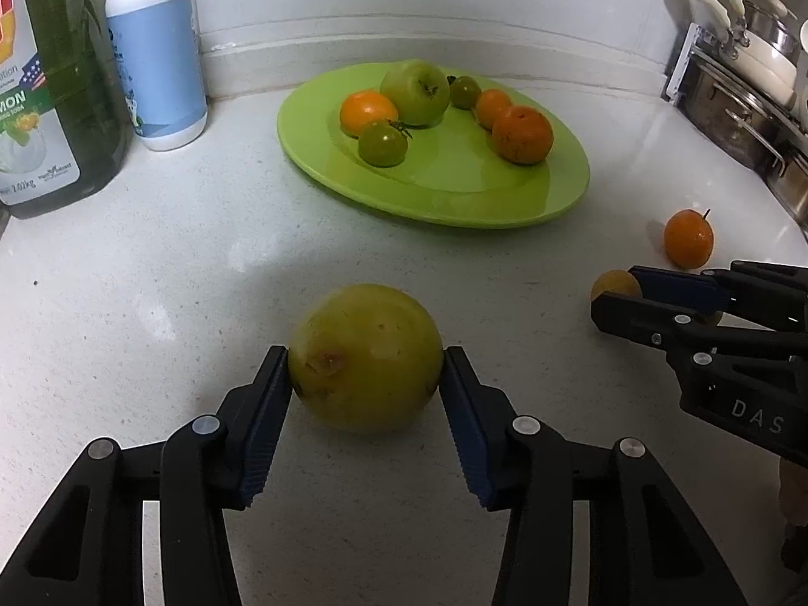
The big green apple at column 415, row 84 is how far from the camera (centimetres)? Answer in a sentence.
From where the picture was taken, the big green apple at column 415, row 84 is about 23.0 cm away.
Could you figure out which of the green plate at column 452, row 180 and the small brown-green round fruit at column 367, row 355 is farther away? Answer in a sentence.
Looking at the green plate at column 452, row 180 and the small brown-green round fruit at column 367, row 355, the one further back is the green plate.
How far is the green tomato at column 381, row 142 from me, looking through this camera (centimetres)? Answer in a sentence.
From the lens, the green tomato at column 381, row 142 is about 21.0 cm away.
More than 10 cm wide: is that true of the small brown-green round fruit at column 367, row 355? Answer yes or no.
no
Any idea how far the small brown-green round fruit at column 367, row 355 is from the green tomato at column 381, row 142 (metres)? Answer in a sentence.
The straight-line distance between the small brown-green round fruit at column 367, row 355 and the green tomato at column 381, row 142 is 0.149 m.
